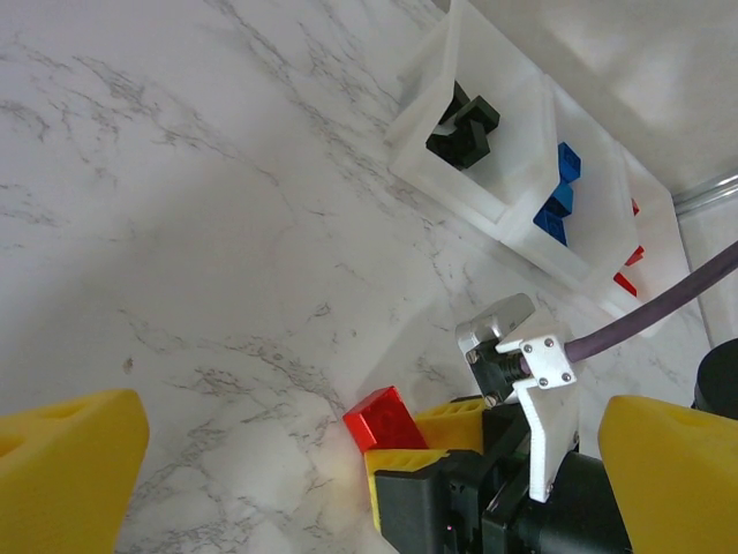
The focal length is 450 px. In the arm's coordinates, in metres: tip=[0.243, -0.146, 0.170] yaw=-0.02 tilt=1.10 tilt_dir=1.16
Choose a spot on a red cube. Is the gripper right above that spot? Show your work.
Red cube: pixel (381, 421)
Spot straight below the gripper: (169, 455)
Offset right in the picture ~ 0.105 m
Offset up in the picture ~ 0.023 m
Picture right, in the arm's axes = (cos(yaw), sin(yaw)) = (cos(-0.02), sin(-0.02)) = (1.000, -0.020)
Picture up, in the arm's axes = (-sin(yaw), cos(yaw)) = (0.020, 1.000)
Move = offset right * picture right + offset up * picture up = 0.105 * (1.000, -0.020) + 0.023 * (0.020, 1.000) = (0.105, 0.021) m
Goal = tip + move = (0.243, -0.146) + (0.105, 0.021) = (0.348, -0.125) m
Distance to move = sqrt(0.105**2 + 0.021**2) = 0.107 m
Lined up (within 0.02 m)? 0.107 >= 0.02, so no
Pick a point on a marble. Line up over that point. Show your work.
Marble: pixel (216, 251)
Spot straight below the gripper: (169, 455)
Offset right in the picture ~ 0.004 m
Offset up in the picture ~ 0.111 m
Picture right, in the arm's axes = (cos(yaw), sin(yaw)) = (cos(-0.02), sin(-0.02)) = (1.000, -0.020)
Picture up, in the arm's axes = (-sin(yaw), cos(yaw)) = (0.020, 1.000)
Move = offset right * picture right + offset up * picture up = 0.004 * (1.000, -0.020) + 0.111 * (0.020, 1.000) = (0.006, 0.111) m
Goal = tip + move = (0.243, -0.146) + (0.006, 0.111) = (0.249, -0.035) m
Distance to move = sqrt(0.006**2 + 0.111**2) = 0.111 m
Lined up before moving (within 0.02 m)? 0.111 >= 0.02, so no
